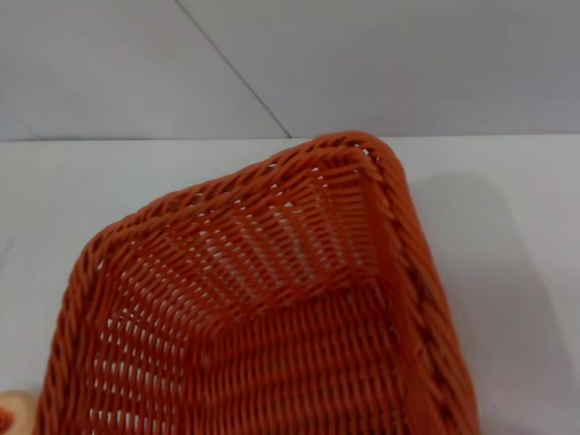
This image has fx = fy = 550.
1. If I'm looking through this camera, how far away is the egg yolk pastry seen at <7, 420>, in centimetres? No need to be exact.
37 cm
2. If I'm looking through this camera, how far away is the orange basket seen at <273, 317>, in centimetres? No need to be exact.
33 cm
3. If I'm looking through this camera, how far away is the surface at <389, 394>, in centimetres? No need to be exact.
26 cm
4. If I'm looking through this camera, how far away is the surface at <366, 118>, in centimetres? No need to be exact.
35 cm
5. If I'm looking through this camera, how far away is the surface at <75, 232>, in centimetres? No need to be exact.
51 cm
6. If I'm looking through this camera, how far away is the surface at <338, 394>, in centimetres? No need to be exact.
28 cm
